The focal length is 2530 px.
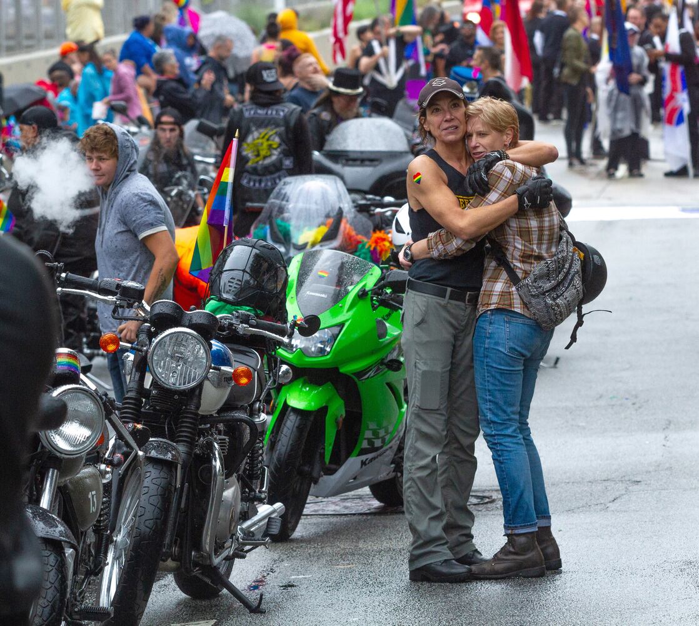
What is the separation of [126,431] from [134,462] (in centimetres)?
14

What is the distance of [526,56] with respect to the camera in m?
30.5

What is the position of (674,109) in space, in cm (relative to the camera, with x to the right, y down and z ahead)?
(457, -286, 3564)

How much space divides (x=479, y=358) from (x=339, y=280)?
1.69 metres

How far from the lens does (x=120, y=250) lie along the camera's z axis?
40.3ft

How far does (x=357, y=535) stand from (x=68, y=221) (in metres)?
4.70

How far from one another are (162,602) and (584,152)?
109 feet

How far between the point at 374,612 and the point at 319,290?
2.38m

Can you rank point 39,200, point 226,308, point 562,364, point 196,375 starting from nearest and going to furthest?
point 196,375, point 226,308, point 39,200, point 562,364

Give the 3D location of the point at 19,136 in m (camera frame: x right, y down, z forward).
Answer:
(-2.56, -1.36, 19.61)

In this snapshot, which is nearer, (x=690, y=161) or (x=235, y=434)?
(x=235, y=434)

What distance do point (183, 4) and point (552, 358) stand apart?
29814 mm

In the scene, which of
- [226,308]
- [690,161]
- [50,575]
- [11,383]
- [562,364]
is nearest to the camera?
[11,383]

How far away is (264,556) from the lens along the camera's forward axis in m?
11.3

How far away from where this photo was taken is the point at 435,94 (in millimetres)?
10127

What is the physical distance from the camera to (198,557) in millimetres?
9066

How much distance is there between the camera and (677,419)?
15.0 metres

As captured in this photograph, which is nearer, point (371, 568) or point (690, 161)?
point (371, 568)

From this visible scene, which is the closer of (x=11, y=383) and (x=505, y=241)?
(x=11, y=383)

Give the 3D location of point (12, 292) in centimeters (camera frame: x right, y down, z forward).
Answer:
(-54, -3, 407)

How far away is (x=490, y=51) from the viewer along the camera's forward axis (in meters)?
23.8

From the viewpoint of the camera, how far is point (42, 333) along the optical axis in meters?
4.19

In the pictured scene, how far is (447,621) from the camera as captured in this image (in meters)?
9.30
